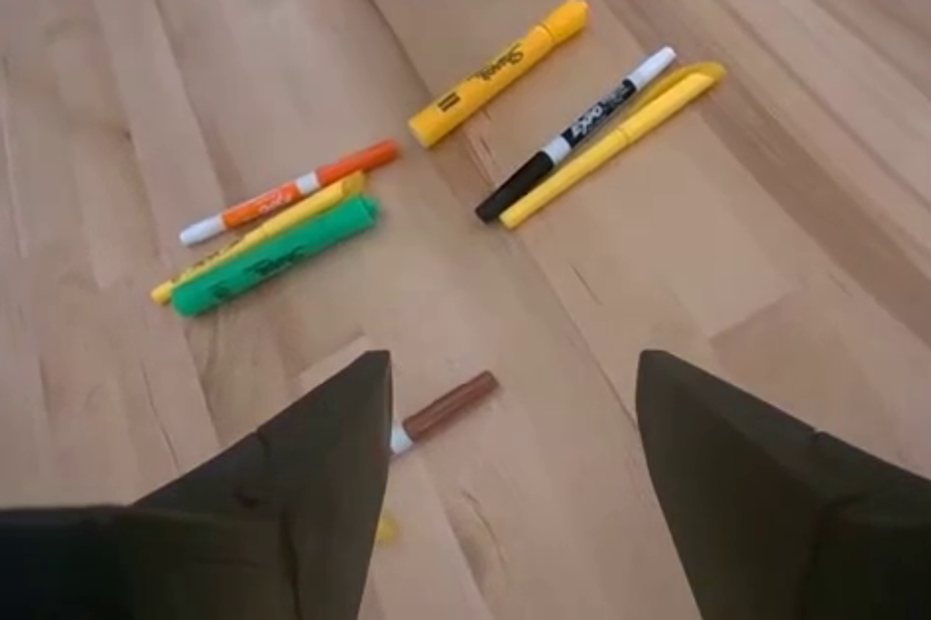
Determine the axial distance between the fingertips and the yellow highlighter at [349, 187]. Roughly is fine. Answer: Around 25 centimeters
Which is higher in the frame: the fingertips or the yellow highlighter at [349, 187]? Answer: The yellow highlighter at [349, 187]
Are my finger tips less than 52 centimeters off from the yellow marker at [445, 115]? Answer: Yes
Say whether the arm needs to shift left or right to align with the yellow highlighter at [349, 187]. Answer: Left
